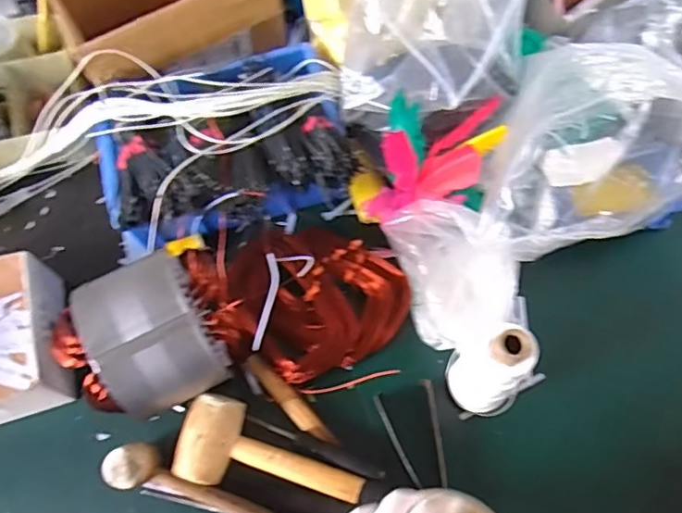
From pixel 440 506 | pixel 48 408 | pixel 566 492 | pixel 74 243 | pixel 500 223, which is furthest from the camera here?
pixel 74 243

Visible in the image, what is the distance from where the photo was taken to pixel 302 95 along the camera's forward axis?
73.7 centimetres

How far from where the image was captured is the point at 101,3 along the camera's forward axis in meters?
0.804

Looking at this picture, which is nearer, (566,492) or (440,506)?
(440,506)

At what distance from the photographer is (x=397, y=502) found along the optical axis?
1.145 ft

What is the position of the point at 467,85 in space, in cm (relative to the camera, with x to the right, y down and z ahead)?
(13.3, -17.7, 59.6)

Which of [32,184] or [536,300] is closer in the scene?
[536,300]

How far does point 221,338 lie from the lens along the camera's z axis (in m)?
0.570

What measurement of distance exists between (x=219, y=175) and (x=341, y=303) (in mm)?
206

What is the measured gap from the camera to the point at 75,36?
2.594ft

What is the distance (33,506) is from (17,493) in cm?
2.7

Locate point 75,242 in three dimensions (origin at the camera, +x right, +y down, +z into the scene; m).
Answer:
(-0.365, -0.018, 0.778)

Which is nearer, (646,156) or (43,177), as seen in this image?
(646,156)

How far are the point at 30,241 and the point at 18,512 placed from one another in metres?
0.354

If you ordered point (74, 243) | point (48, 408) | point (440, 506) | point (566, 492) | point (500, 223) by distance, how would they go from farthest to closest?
point (74, 243) > point (48, 408) > point (566, 492) > point (500, 223) > point (440, 506)

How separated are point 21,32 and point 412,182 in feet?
1.796

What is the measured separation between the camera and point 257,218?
0.651 metres

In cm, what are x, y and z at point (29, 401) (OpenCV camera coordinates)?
(-35.6, 16.6, 63.5)

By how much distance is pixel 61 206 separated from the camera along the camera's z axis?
2.641 feet

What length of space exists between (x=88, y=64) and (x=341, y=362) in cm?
50.3

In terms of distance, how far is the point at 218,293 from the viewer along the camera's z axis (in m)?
0.572

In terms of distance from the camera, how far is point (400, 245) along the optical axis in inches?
26.04

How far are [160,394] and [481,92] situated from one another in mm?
470
